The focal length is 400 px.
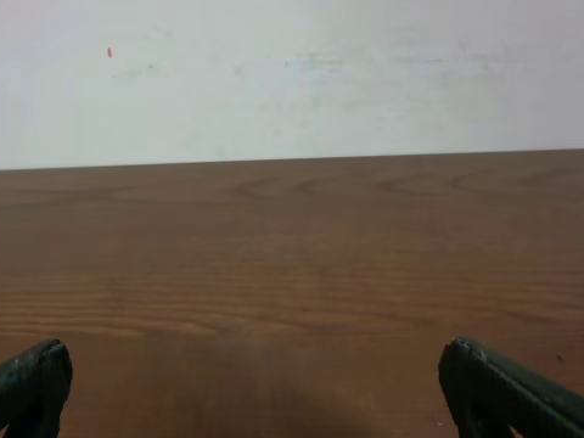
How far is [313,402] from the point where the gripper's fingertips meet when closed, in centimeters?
19.6

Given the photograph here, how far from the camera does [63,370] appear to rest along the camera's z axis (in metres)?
0.089

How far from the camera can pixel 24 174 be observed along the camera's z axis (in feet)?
1.886

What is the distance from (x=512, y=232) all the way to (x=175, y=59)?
18.38 inches

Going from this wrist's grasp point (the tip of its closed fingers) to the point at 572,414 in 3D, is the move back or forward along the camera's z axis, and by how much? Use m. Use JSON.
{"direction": "back", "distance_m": 0.031}

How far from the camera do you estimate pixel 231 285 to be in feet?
1.199

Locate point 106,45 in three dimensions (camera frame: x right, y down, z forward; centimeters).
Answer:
(-24.9, -23.3, 50.8)

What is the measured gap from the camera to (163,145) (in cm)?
58.7

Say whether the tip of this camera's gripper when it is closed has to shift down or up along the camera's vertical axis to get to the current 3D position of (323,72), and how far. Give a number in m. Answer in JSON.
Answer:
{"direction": "up", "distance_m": 0.238}

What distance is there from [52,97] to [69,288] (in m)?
0.326

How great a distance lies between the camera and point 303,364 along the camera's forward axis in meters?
0.293

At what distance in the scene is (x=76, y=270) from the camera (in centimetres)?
37.8

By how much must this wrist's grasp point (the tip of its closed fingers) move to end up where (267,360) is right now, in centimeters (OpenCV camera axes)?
(-1.0, 7.2, 20.1)

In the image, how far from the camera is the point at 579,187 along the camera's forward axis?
1.767 feet

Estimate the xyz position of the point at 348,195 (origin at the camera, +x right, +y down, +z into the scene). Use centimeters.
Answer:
(7.2, -3.1, 52.0)

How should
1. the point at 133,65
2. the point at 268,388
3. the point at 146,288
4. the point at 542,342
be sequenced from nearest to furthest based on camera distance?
the point at 268,388 → the point at 542,342 → the point at 146,288 → the point at 133,65

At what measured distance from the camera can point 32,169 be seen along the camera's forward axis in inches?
23.06

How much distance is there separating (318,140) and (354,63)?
0.389 feet

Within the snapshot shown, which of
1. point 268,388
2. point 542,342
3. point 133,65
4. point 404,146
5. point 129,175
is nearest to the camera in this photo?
point 268,388

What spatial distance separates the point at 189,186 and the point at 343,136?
24.4 cm

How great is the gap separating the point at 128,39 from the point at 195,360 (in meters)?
0.433

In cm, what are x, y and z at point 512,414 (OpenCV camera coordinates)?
(4.0, 3.5, 7.5)

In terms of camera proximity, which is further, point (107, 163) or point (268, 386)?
point (107, 163)

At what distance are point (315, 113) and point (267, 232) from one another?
0.231 metres

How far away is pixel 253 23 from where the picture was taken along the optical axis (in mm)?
515

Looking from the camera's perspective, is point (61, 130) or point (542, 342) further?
point (61, 130)
